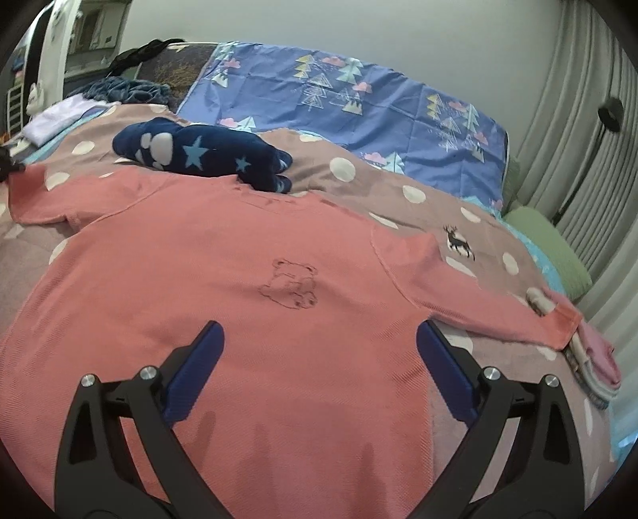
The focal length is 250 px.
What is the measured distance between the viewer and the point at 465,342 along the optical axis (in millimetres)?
208

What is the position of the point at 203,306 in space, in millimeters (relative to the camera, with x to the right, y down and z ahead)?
(-94, 42, 180)

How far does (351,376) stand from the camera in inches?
6.44

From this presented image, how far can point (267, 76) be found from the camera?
82.8cm

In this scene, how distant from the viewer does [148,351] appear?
0.441 ft

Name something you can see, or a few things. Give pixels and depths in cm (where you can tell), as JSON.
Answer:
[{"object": "dotted mauve bedspread", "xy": [359, 176], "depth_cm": 58.3}, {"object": "coral-pink long-sleeved sweater", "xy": [247, 280], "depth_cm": 21.3}, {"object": "navy star-print fleece garment", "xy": [199, 154], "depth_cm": 35.1}, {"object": "green cushion", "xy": [546, 248]}, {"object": "lavender cloth", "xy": [60, 116]}, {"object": "blue tree-print pillow", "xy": [339, 104], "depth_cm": 85.5}]

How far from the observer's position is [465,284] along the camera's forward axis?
28.5 cm

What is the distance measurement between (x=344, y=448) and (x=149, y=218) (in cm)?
29.3

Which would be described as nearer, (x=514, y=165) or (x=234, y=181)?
(x=234, y=181)

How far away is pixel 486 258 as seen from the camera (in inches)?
19.81

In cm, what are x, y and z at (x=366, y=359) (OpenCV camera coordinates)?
(3.6, 8.2, 17.5)

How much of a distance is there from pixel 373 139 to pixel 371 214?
22.08 inches

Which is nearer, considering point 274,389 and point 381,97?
point 274,389

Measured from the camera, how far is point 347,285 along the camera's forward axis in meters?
0.233

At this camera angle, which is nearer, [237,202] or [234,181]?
[237,202]

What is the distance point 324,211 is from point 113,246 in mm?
268

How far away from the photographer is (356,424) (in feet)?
0.444

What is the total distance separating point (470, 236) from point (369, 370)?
52.3 cm
